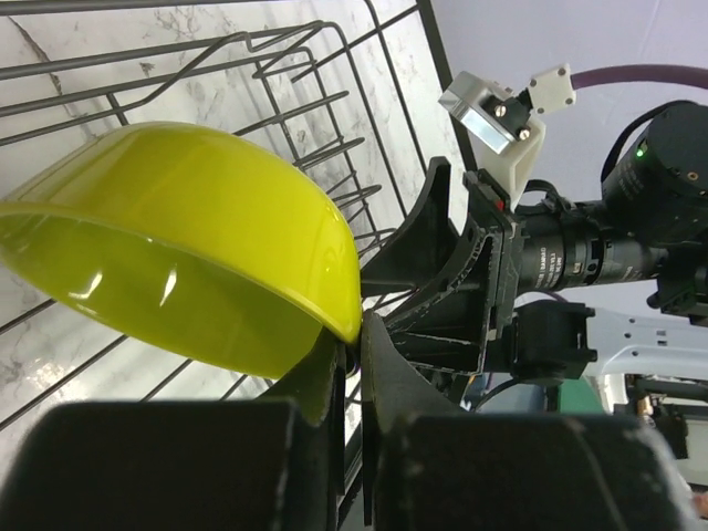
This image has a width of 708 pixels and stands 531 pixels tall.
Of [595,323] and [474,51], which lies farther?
[474,51]

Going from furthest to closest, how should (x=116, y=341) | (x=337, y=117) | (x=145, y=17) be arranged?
(x=337, y=117) → (x=145, y=17) → (x=116, y=341)

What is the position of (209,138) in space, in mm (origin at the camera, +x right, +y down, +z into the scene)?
(-38, -33, 109)

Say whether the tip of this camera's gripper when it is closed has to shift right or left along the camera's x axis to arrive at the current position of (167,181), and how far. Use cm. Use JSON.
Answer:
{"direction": "left", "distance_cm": 4.1}

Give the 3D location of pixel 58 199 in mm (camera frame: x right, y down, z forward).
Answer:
(-64, -14, 90)

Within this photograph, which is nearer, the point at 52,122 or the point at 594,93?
the point at 52,122

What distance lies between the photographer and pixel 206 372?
0.254 m

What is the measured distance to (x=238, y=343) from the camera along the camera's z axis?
178mm

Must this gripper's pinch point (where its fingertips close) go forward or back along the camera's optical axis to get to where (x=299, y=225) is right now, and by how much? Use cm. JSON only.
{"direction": "back", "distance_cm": 3.8}

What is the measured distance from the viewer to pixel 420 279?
0.332 metres

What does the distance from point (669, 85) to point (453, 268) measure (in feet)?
1.741

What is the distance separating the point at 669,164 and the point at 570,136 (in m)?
0.482

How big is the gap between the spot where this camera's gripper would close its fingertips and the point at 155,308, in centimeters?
8.1

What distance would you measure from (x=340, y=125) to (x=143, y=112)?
0.625 feet

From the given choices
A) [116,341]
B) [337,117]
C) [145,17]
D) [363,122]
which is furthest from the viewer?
[363,122]

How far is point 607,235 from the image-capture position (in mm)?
262

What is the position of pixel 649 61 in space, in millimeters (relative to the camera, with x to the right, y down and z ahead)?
(371, -264, 549)

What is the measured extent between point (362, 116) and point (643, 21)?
397 millimetres

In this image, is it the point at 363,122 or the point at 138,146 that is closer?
the point at 138,146

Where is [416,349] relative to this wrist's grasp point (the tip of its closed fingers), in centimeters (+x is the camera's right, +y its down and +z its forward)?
(3.5, 3.0, 11.1)

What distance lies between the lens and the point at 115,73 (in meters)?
0.227

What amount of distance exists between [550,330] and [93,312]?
0.419 metres

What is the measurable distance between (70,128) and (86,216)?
0.155 metres

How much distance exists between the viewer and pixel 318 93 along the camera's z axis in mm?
371

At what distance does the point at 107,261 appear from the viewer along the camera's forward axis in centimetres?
15.7

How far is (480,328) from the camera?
249 mm

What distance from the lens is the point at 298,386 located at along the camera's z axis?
0.277 feet
